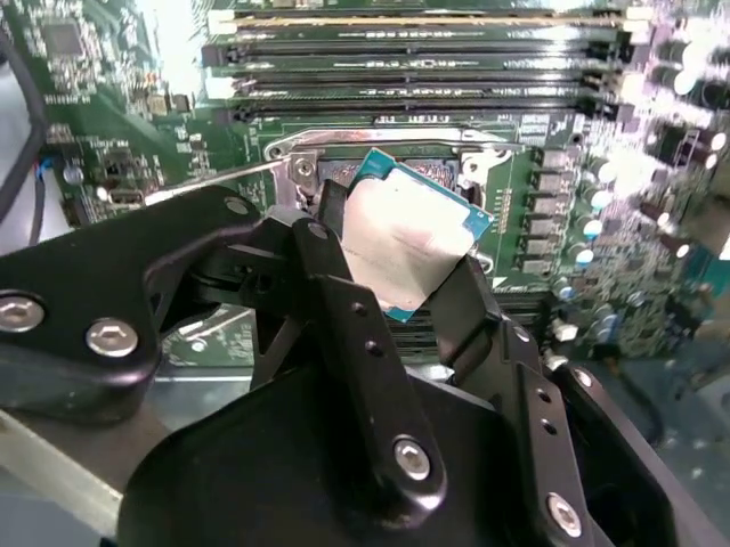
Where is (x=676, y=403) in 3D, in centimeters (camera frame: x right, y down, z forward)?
(15.0, 6.4, 21.4)

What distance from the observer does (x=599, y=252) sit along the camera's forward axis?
0.720ft

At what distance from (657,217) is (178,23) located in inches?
8.38

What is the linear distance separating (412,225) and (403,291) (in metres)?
0.03

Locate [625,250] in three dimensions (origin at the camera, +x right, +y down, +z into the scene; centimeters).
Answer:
(12.8, -1.0, 21.9)

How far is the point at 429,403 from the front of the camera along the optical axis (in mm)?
86

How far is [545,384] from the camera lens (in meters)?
0.10

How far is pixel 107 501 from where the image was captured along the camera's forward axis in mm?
58

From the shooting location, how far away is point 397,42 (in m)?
0.17

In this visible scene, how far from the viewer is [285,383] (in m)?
0.07

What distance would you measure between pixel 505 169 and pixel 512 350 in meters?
0.11

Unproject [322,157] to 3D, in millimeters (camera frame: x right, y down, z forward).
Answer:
(-17, -47, 190)

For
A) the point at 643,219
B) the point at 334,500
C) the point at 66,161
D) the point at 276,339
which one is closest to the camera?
the point at 334,500

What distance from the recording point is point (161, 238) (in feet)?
0.28

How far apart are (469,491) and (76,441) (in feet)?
0.19

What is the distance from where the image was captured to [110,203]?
0.20 metres

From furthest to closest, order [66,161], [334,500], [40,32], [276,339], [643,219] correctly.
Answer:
[643,219], [66,161], [40,32], [276,339], [334,500]

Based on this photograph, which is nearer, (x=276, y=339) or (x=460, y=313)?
(x=276, y=339)

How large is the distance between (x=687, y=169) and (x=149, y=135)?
233 millimetres

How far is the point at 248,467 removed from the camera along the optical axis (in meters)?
0.06

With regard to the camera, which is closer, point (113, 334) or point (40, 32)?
point (113, 334)

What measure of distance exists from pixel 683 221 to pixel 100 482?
24.5 centimetres

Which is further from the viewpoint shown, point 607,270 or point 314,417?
point 607,270
